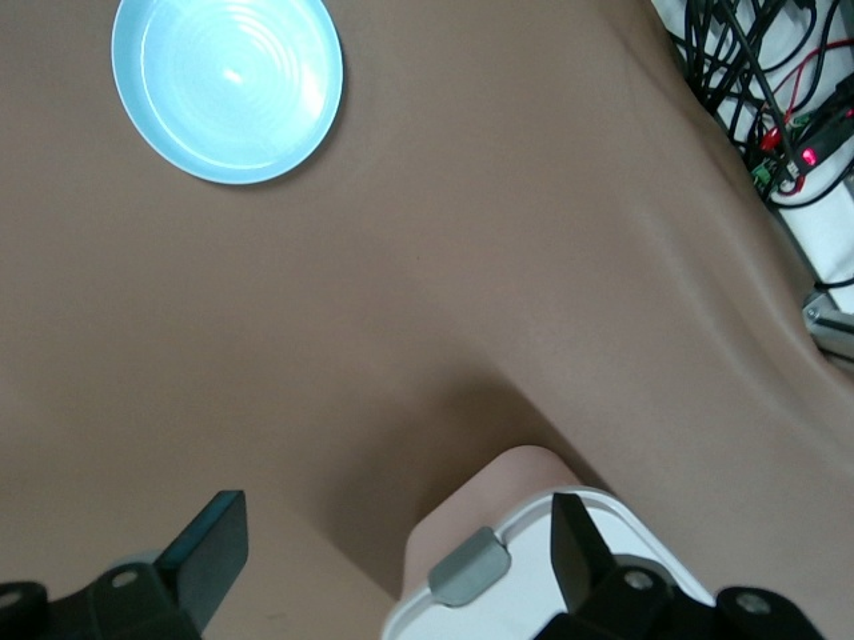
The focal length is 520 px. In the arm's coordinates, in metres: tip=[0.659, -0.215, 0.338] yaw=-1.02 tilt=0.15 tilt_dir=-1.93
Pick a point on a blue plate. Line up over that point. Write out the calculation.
Blue plate: pixel (226, 86)
Spot straight below the gripper: (388, 319)
Gap right in the picture ~ -0.132 m
Gap up in the picture ~ 0.210 m
Picture right, in the arm's axes = (cos(yaw), sin(yaw)) = (cos(-1.02), sin(-1.02)) = (0.523, -0.852)
Picture up, in the arm's axes = (-sin(yaw), cos(yaw)) = (0.852, 0.523)
Move = gap right * picture right + gap up * picture up = -0.132 * (0.523, -0.852) + 0.210 * (0.852, 0.523) = (0.110, 0.222) m
New position = tip + move = (0.659, -0.215) + (0.110, 0.222) = (0.769, 0.007) m
Distance to move = sqrt(0.110**2 + 0.222**2) = 0.248 m
Already lined up (within 0.02 m)? 0.248 >= 0.02, so no
